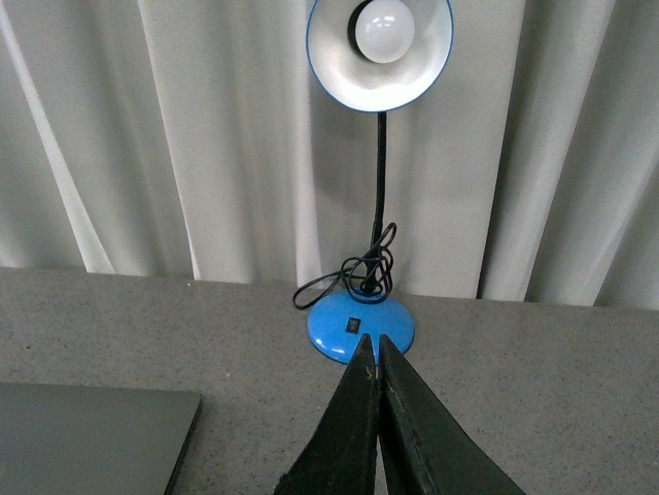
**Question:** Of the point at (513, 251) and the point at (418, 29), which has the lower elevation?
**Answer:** the point at (513, 251)

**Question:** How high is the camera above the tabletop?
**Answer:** roughly 36.1 centimetres

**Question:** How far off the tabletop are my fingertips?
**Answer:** roughly 29.0 centimetres

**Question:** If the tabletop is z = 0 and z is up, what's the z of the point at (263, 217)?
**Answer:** roughly 9.2 centimetres

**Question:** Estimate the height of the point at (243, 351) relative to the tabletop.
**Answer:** roughly 0.0 centimetres

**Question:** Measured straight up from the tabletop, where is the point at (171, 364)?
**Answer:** roughly 0.0 centimetres

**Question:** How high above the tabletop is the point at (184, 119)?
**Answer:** roughly 24.1 centimetres

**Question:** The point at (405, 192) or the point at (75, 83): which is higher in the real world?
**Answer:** the point at (75, 83)

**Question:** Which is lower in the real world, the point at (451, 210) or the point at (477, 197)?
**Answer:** the point at (451, 210)

